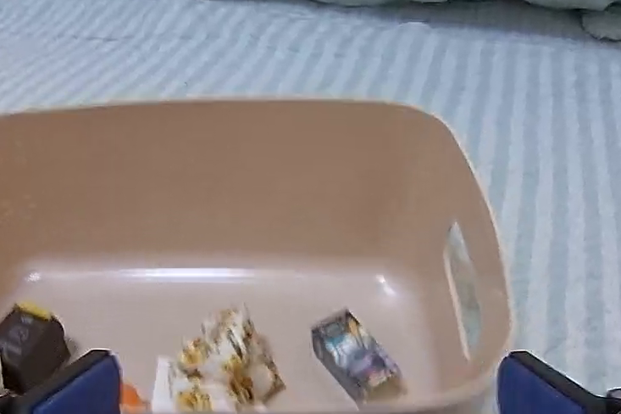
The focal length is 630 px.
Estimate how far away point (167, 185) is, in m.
0.368
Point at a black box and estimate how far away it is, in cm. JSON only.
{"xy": [33, 342], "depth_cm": 31.1}
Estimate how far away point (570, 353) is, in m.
0.335
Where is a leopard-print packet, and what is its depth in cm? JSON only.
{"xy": [229, 363], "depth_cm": 29.5}
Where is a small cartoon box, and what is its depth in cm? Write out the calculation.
Location: (355, 356)
Endpoints: (334, 378), (377, 342)
Size in pixels = √((377 − 334)² + (378 − 342)²) = 56 px
True size ≈ 2.9 cm
Depth = focal length × true size / size in pixels = 630 × 2.9 / 56 = 32.6 cm
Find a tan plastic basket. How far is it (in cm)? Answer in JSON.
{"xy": [186, 142], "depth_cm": 35.4}
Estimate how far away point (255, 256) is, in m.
0.392
